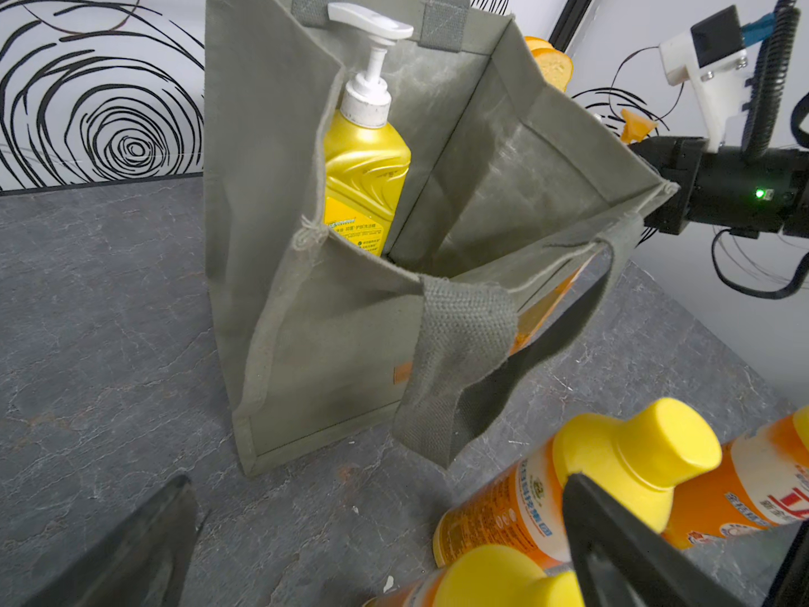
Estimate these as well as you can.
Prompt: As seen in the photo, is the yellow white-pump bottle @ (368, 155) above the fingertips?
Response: yes

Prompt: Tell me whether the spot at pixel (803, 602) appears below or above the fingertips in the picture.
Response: below

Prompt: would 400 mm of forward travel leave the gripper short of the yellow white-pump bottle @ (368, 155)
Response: no

